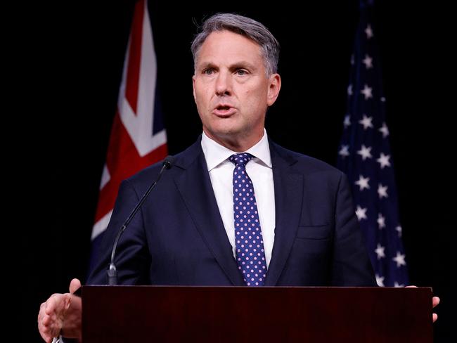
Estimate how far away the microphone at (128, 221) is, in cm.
318.3
